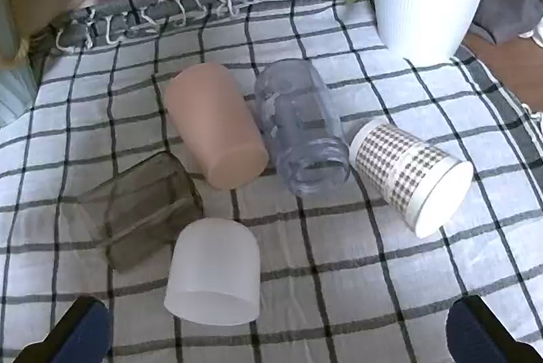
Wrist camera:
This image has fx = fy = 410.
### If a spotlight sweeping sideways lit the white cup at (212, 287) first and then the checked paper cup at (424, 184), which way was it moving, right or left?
right

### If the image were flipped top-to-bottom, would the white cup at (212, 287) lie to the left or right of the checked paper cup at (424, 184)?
left

